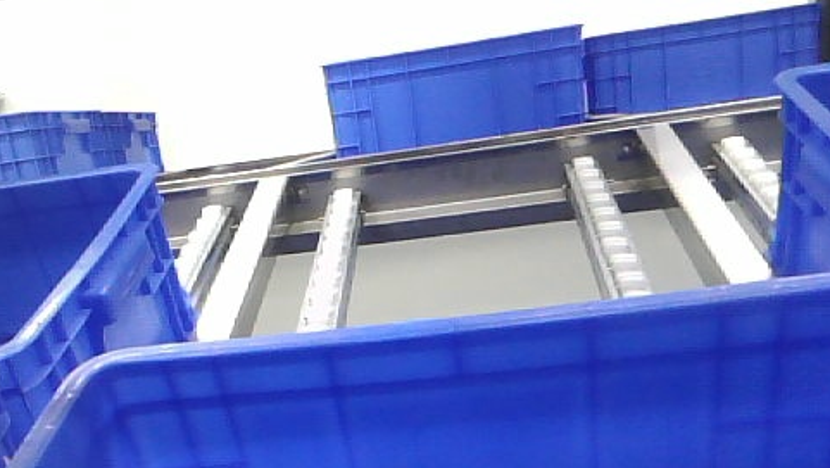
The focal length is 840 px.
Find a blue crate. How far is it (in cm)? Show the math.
Location: (511, 83)
Edge pixels: (331, 113), (581, 73)
Span in pixels = sqrt((581 - 331)**2 + (113 - 73)**2) = 253 px
Physical span ~ 40.4 cm
Distance = focal length * physical span / span in pixels = 840 * 40.4 / 253 = 134.1 cm
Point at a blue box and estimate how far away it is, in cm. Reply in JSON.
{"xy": [31, 277], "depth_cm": 81.2}
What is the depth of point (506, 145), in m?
1.046
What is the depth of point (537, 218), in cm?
105.4
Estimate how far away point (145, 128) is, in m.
1.843
